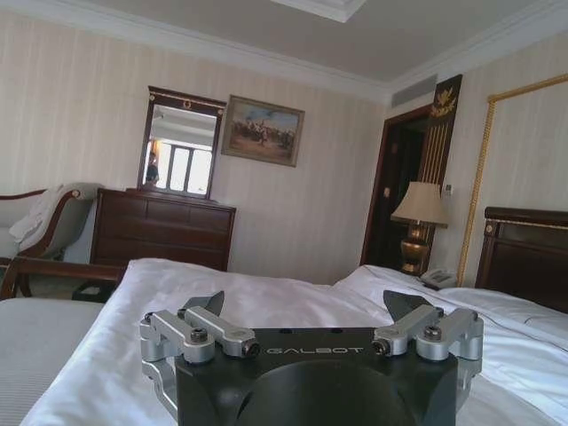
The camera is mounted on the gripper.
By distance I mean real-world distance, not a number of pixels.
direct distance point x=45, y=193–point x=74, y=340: 2.31 meters
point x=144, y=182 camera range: 3.37 meters
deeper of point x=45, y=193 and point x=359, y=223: point x=359, y=223
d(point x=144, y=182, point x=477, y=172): 2.88 meters
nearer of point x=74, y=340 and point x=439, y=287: point x=74, y=340
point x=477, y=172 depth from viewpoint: 2.53 meters
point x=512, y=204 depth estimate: 2.24 meters
